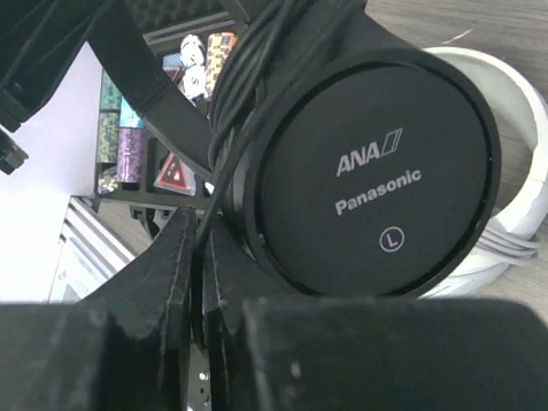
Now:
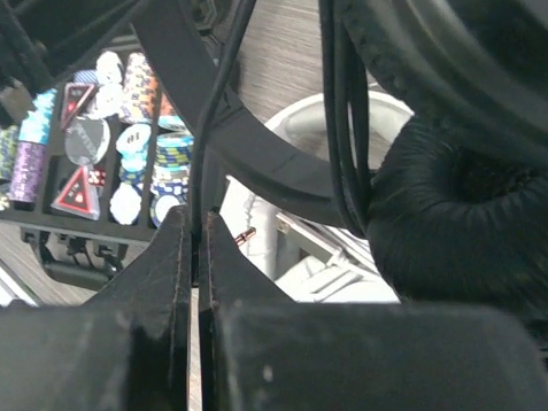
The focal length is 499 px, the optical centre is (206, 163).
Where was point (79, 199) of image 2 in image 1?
[177, 177]
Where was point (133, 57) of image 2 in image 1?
[212, 38]
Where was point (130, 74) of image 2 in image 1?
[210, 55]
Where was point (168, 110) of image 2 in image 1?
hidden
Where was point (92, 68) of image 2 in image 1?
[176, 52]
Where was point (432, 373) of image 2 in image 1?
on the gripper
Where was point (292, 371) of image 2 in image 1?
on the gripper
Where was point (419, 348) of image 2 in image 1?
on the gripper
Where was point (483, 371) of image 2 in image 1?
on the gripper
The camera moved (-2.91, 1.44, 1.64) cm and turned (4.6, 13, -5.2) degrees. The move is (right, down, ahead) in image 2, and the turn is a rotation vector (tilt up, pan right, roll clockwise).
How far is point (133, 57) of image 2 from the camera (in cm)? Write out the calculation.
In image 1: (212, 38)
Lens distortion: small
Without the rotation = (212, 38) rotated by (-4.6, -13, 5.2) degrees = (108, 74)
Shift in x = 108 - 133 = -25 px
Pixels from centre = 108 - 206 = -98 px
Depth = (focal length * move right - pixels from centre * move ahead) / shift = (499 * (-2.91) - (-98) * 1.64) / (-25) = (-1452.09 - (-160.72)) / (-25) = -1291.37 / (-25) = 51.7 cm
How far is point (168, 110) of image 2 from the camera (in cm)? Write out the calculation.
In image 1: hidden, so can't triangulate
Estimated depth ~ 46.9 cm
